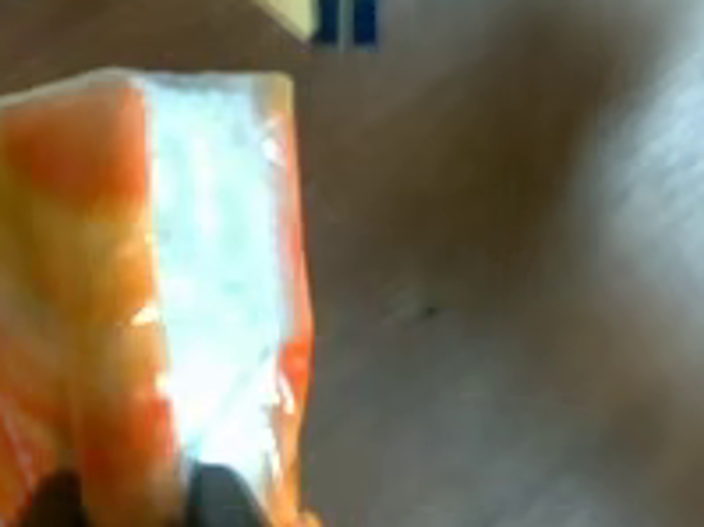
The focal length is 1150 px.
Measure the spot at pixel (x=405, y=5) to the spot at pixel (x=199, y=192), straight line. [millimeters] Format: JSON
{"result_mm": 157}
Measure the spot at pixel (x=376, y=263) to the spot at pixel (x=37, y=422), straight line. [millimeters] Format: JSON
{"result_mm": 172}
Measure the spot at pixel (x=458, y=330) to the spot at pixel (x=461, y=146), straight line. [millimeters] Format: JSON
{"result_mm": 46}
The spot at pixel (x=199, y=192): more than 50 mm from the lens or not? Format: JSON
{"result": true}
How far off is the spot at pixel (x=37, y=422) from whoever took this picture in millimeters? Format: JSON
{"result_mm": 94}
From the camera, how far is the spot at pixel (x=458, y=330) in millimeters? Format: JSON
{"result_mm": 281}
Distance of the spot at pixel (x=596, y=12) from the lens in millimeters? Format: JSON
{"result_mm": 264}
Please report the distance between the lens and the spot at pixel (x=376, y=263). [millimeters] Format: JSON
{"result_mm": 263}
